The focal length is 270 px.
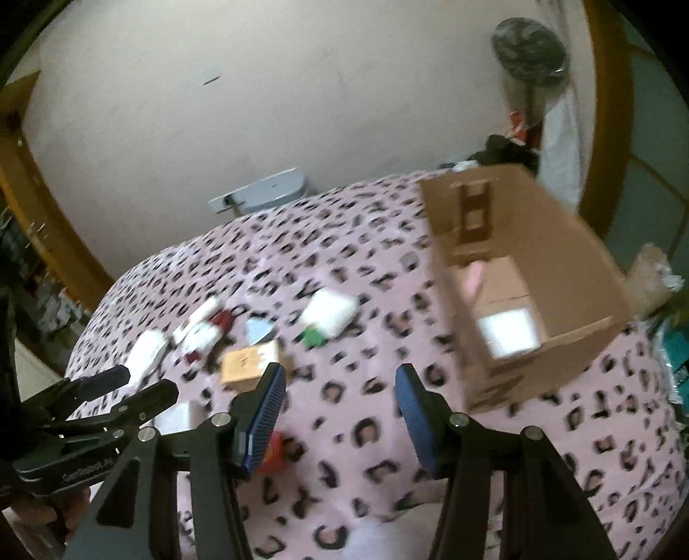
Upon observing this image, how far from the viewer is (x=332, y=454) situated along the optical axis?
0.258 meters

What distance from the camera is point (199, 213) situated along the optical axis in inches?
50.48

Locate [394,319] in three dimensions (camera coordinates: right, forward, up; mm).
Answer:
(74, 349, -28)

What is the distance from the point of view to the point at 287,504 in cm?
22.6

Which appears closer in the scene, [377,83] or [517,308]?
[517,308]

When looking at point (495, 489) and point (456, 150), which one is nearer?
point (495, 489)

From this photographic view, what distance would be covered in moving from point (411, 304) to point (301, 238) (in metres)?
0.288

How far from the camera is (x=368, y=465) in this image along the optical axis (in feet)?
0.795

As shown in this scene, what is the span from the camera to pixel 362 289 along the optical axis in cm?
39.8

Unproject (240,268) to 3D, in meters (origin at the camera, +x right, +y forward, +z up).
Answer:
(-0.206, 0.526, 0.062)

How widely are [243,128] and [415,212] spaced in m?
0.979

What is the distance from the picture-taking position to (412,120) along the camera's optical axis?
1014 millimetres

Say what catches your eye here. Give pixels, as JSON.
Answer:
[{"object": "cardboard box", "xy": [573, 259]}]

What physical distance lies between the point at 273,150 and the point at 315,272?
3.133 ft

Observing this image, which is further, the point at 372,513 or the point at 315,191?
the point at 315,191

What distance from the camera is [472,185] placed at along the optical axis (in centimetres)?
26.7

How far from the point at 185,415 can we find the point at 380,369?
26.7 centimetres

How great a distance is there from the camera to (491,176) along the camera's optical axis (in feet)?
0.848
